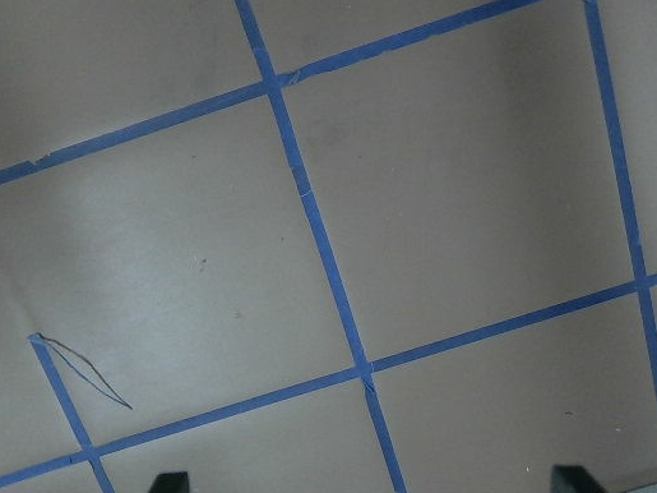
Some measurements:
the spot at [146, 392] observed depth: 49.2 centimetres
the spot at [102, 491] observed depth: 51.2 centimetres
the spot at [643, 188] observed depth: 46.8 centimetres
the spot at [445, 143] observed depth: 45.6 centimetres
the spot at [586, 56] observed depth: 44.5 centimetres
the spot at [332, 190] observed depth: 46.1 centimetres
